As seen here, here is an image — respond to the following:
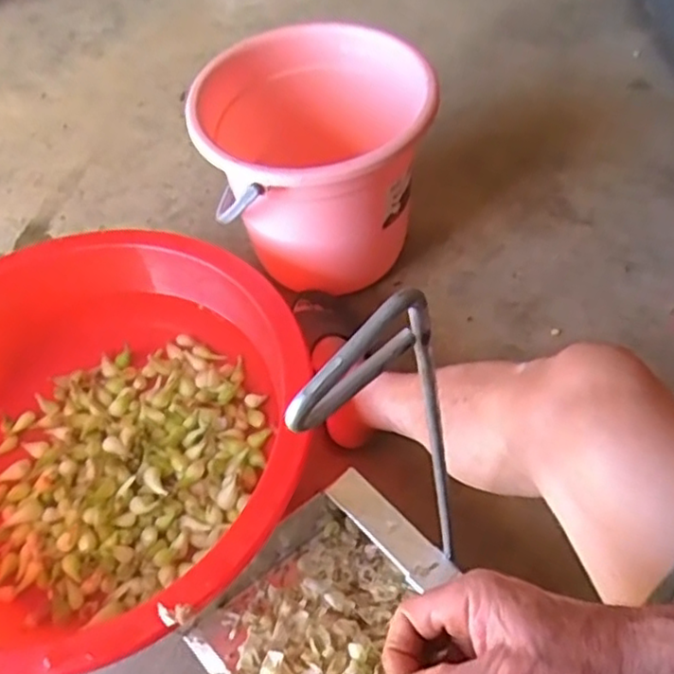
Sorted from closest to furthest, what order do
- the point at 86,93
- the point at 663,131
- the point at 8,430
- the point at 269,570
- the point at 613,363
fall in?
the point at 613,363, the point at 269,570, the point at 8,430, the point at 663,131, the point at 86,93

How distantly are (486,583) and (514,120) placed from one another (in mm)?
1069

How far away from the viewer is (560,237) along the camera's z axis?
1076mm

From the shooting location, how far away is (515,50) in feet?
4.729

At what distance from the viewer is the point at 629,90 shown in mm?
1241

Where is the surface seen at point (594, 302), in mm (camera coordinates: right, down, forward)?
(374, -50, 971)

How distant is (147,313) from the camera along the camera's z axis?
0.955 metres

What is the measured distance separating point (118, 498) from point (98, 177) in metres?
0.671

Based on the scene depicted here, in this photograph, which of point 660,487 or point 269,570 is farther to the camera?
point 269,570

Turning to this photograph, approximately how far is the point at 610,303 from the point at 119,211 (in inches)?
32.65

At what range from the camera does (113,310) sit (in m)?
0.945

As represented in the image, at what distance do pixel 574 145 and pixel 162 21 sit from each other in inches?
41.74

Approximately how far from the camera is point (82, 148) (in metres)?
1.331

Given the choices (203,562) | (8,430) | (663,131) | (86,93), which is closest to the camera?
(203,562)

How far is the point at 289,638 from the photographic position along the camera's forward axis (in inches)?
28.95

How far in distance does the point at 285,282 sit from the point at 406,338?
755 millimetres

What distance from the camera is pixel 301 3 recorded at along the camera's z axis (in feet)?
5.043

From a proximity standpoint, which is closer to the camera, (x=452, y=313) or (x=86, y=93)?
(x=452, y=313)

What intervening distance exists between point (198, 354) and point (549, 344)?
502 mm

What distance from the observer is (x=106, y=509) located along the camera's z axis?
0.796 meters

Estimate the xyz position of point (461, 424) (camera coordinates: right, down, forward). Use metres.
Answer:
(0.109, 0.076, 0.584)

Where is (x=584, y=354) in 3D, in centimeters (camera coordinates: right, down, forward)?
(17.6, 1.2, 47.5)

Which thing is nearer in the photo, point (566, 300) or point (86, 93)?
point (566, 300)
